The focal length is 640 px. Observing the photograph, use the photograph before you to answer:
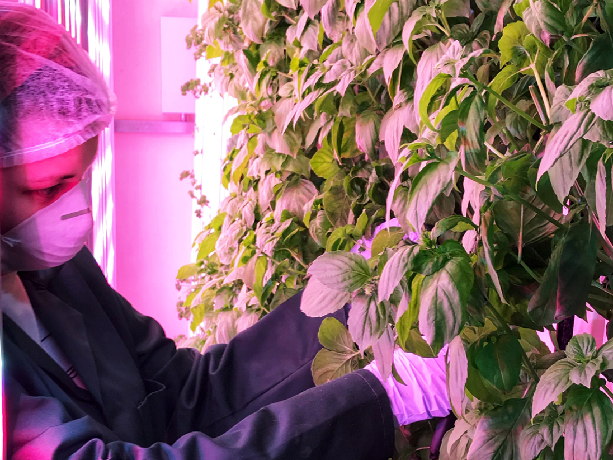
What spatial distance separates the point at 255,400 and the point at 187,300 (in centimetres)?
85

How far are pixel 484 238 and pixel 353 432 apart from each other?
47 cm

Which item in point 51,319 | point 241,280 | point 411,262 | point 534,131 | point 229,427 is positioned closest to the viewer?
point 411,262

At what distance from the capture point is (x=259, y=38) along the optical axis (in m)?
1.39

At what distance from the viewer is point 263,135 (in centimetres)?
145

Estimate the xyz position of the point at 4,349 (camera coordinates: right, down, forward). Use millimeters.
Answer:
(-387, 153, 833)

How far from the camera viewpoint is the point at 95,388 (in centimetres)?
110

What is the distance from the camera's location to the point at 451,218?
0.63 meters

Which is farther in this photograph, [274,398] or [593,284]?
[274,398]

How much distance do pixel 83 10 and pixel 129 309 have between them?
121cm

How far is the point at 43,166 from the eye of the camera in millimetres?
895

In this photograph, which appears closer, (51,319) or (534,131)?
(534,131)

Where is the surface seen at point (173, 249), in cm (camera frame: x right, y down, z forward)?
(-73, 11, 353)

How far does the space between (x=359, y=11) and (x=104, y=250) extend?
2052mm

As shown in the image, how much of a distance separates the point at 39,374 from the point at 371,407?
0.48 m

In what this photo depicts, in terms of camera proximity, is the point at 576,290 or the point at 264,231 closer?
the point at 576,290

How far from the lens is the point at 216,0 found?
1490 millimetres

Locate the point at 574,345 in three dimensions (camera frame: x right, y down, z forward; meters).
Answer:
(0.23, 0.10, 0.54)

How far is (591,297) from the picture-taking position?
676 millimetres

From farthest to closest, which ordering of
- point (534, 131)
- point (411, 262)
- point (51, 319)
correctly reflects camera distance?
point (51, 319), point (534, 131), point (411, 262)

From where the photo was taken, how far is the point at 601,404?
506 mm

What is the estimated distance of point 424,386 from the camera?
0.96 metres

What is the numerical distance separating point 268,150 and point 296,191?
0.13 m
